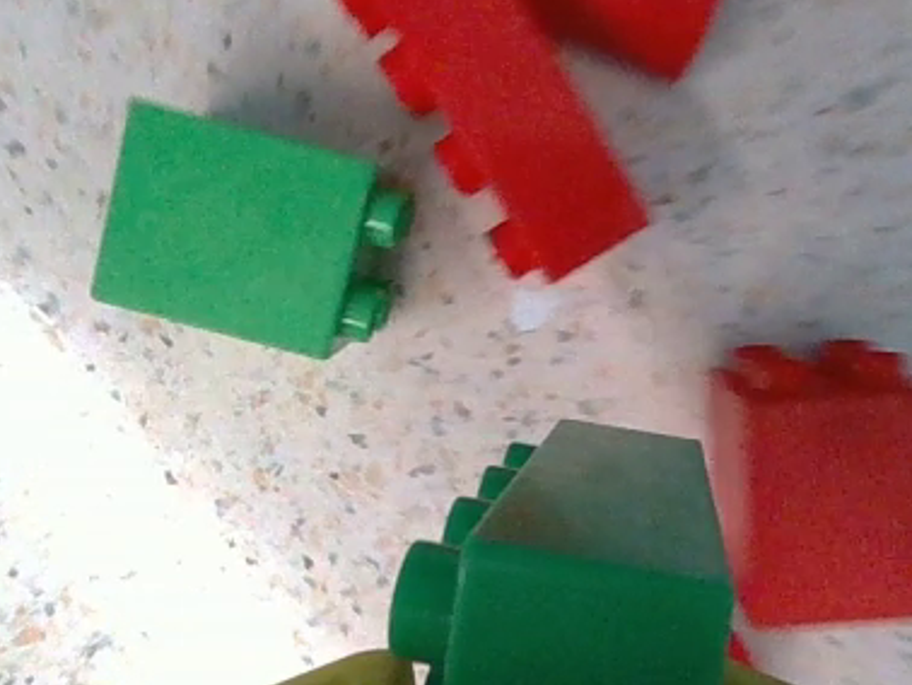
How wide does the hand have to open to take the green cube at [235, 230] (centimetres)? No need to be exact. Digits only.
3
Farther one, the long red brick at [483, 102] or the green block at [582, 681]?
long red brick
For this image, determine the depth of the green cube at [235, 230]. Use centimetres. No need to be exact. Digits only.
14
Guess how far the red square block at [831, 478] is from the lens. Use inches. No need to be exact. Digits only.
6
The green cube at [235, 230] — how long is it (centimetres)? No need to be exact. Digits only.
5
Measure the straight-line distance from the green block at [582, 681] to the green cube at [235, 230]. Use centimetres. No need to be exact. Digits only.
10
